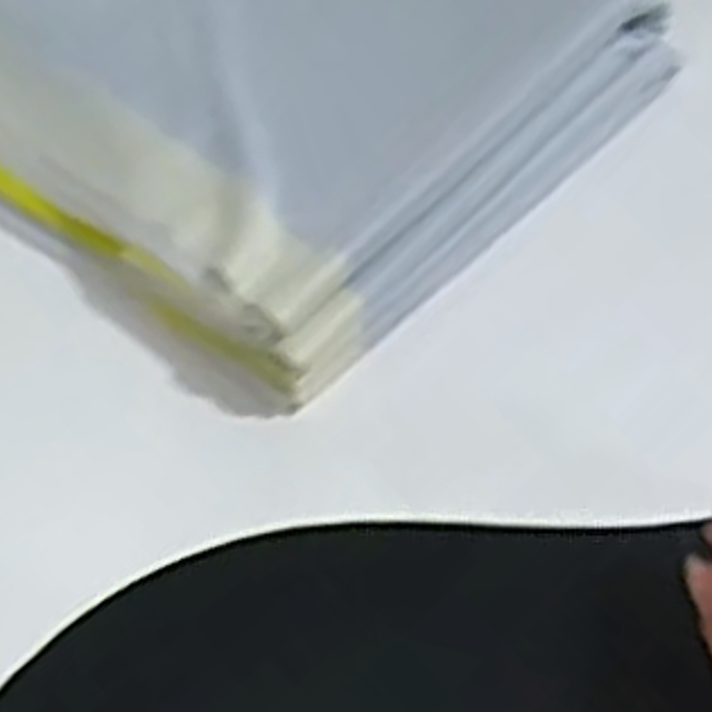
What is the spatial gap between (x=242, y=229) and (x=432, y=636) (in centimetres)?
20.3

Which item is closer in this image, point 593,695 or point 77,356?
point 593,695

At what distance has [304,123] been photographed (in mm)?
689

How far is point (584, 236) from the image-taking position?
731 millimetres

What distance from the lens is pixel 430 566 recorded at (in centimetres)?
59.0

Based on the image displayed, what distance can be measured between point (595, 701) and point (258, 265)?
0.770 ft

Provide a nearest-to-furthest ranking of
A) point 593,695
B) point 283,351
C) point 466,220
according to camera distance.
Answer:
point 593,695 < point 283,351 < point 466,220

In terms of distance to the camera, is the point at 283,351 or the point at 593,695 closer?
the point at 593,695

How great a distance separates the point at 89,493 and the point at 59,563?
3.6 cm

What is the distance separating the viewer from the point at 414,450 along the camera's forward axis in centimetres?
66.4

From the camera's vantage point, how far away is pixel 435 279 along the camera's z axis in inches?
26.18

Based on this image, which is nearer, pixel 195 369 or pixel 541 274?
pixel 195 369

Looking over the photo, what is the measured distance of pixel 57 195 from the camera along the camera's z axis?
68.9 centimetres

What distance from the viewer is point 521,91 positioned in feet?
2.31

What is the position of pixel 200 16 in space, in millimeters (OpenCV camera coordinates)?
(-79, -170, 739)

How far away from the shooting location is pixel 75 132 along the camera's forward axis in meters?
0.71

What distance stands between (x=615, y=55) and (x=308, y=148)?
17.2 centimetres

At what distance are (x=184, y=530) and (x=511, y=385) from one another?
6.62 inches

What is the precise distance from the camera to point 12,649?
608 millimetres

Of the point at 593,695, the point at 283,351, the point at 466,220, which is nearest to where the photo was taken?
the point at 593,695

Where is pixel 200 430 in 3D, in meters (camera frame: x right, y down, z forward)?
(-0.072, 0.034, 0.663)

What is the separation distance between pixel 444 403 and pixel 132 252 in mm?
160

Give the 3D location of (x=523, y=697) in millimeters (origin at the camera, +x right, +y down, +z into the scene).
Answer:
(65, 132, 555)
